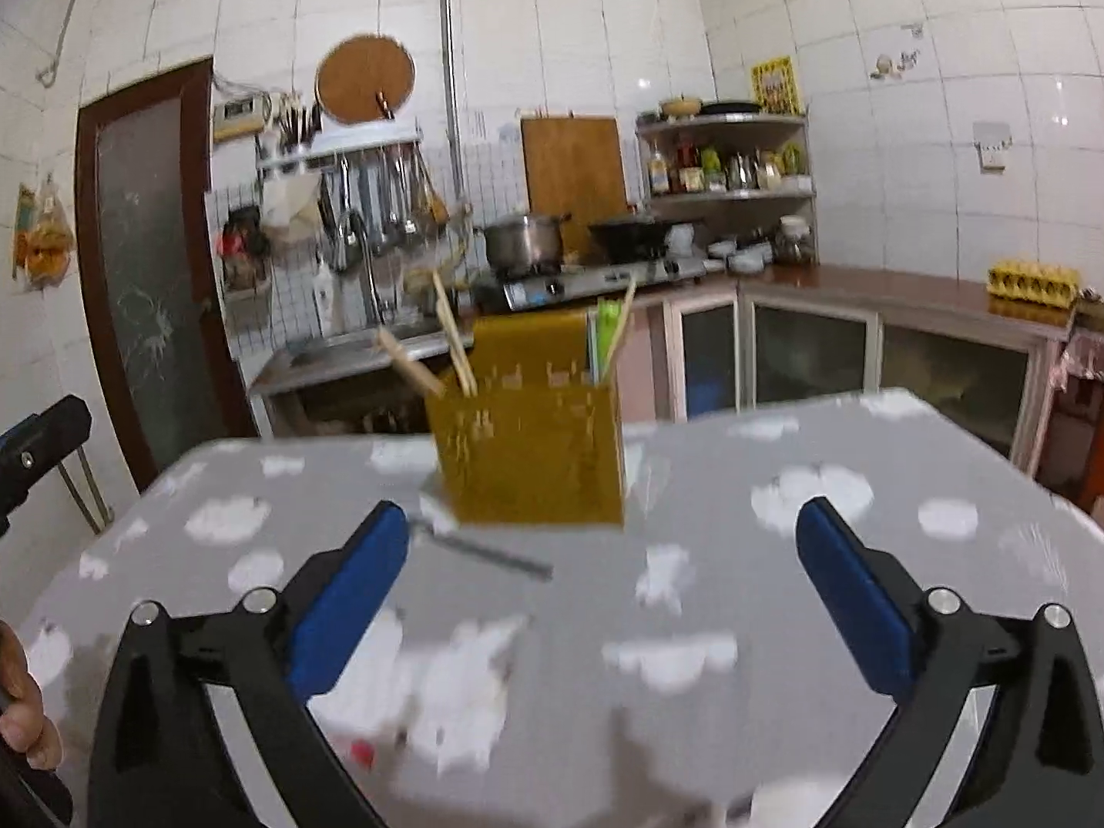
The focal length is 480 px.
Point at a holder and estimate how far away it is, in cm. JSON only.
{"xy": [533, 454], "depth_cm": 36.8}
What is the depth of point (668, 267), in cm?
151.1
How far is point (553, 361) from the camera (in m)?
0.423
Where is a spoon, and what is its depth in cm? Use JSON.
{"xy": [483, 550], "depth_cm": 35.8}
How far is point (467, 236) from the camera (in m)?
1.618
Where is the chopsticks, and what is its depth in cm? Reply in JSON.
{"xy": [454, 341], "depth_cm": 42.3}
